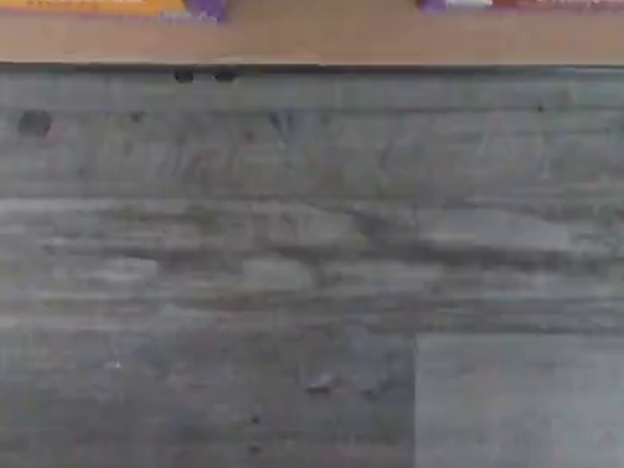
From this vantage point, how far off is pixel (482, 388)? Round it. 54 cm.
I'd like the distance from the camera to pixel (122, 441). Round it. 53 cm.
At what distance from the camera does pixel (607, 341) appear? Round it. 54 cm.
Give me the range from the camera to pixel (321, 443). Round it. 54 cm.
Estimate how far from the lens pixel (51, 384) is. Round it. 53 cm.
